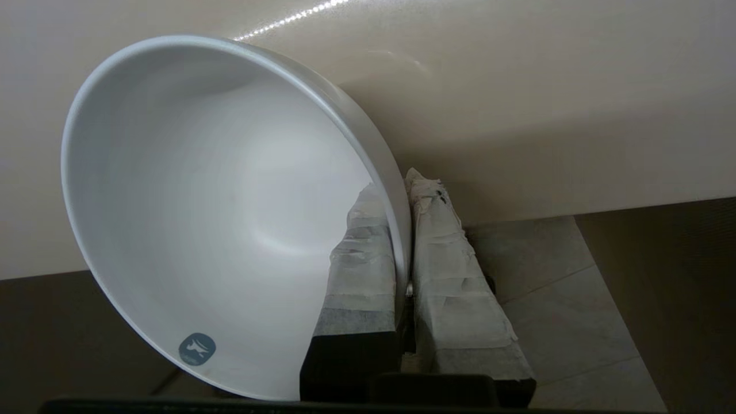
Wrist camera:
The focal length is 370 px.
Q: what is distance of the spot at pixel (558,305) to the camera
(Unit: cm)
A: The camera is 111.6 centimetres from the spot at pixel (558,305).
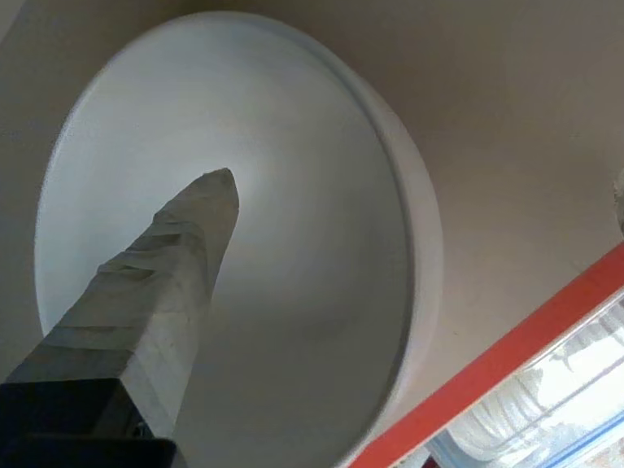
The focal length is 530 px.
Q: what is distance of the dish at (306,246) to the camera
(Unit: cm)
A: The camera is 15.8 centimetres from the dish at (306,246).
